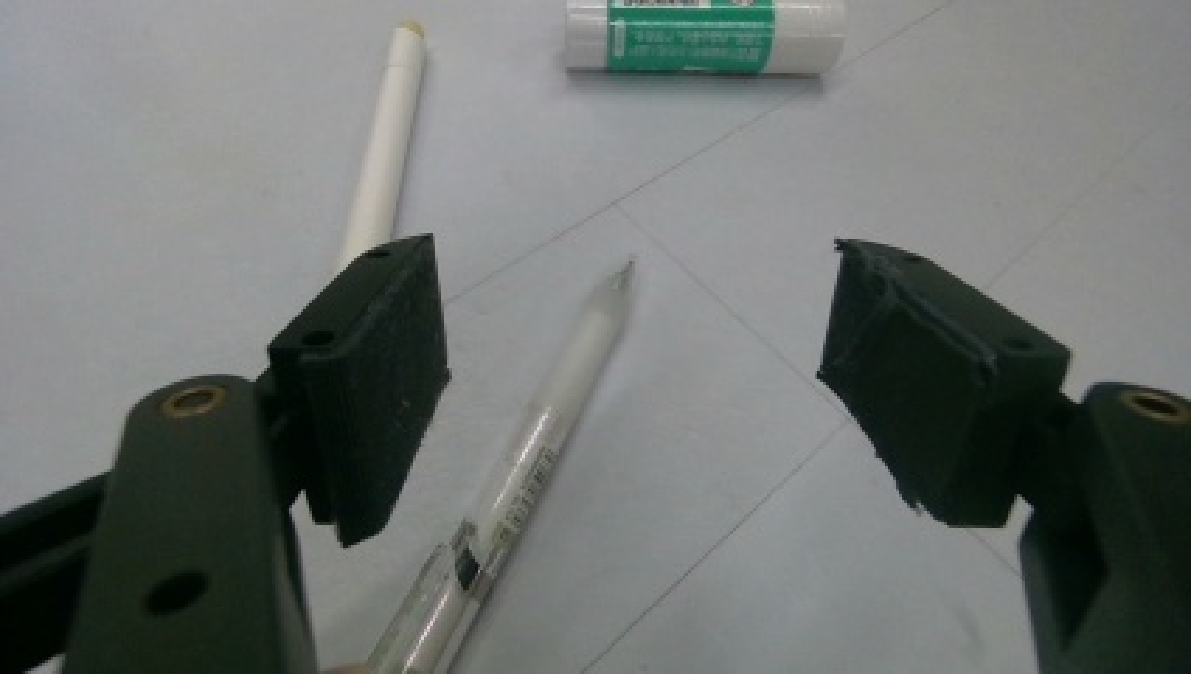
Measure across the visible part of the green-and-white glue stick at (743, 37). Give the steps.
True size ≈ 9.5 cm
Edge pixels: (566, 37), (844, 37)
Apparent size = 844 − 566 = 278 px
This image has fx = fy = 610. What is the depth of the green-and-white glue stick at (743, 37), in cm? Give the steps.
Depth = focal length × true size ÷ apparent size = 610 × 9.5 ÷ 278 = 20.8 cm
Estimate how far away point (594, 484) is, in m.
0.144
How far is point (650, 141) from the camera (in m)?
0.205
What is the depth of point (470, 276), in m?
0.173
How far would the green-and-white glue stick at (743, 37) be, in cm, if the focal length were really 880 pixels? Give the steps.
Depth = focal length × true size ÷ apparent size = 880 × 9.5 ÷ 278 = 30.1 cm
